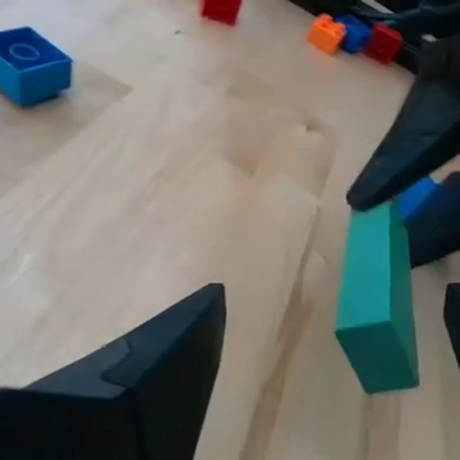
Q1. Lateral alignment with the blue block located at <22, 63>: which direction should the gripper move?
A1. left

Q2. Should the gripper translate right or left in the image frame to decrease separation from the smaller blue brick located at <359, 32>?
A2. right

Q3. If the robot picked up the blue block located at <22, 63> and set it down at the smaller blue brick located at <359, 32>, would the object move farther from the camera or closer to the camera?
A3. farther

